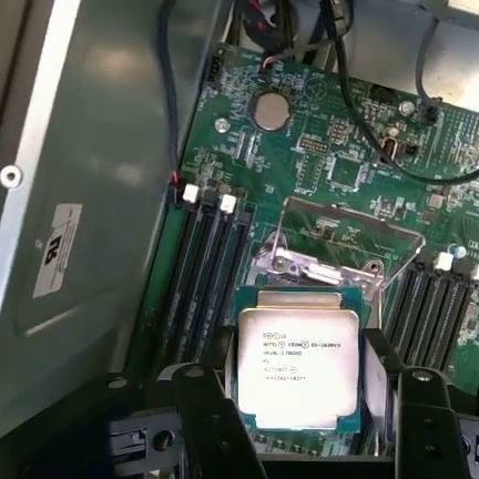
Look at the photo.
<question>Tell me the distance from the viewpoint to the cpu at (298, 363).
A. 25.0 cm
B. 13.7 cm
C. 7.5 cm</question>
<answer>B</answer>
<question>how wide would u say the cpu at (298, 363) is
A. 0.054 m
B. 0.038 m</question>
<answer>B</answer>
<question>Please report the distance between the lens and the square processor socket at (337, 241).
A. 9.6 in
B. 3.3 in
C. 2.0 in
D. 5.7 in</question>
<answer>A</answer>
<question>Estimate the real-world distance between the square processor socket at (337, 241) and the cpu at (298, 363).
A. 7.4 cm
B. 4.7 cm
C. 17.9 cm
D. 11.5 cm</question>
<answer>D</answer>
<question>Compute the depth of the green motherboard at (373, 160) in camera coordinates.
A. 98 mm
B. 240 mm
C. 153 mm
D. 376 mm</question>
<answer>B</answer>
